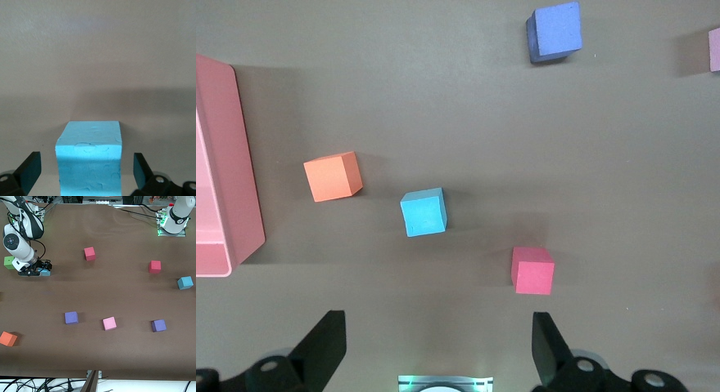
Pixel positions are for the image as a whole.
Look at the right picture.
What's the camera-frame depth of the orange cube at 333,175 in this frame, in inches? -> 18.6 inches
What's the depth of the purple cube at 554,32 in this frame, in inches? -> 16.7 inches
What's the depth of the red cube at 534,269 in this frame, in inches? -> 20.3 inches
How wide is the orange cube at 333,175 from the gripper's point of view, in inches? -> 3.0 inches
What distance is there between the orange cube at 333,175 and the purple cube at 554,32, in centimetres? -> 37.2 centimetres
